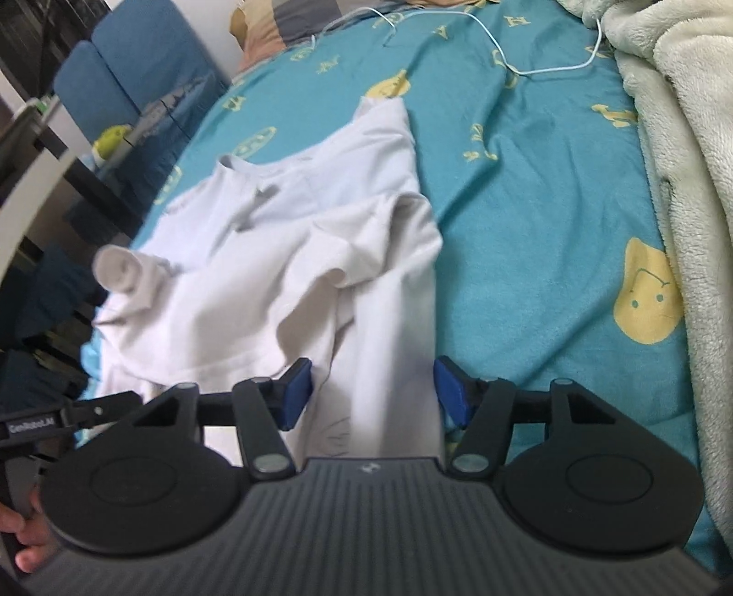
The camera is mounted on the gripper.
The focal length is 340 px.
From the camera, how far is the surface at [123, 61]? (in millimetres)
825 millimetres

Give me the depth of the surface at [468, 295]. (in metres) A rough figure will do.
0.20 metres

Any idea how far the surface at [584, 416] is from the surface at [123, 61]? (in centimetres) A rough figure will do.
155 centimetres

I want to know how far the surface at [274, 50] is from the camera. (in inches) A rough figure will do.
28 inches

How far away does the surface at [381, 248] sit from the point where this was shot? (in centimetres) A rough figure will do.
15 centimetres

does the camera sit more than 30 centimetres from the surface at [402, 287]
no

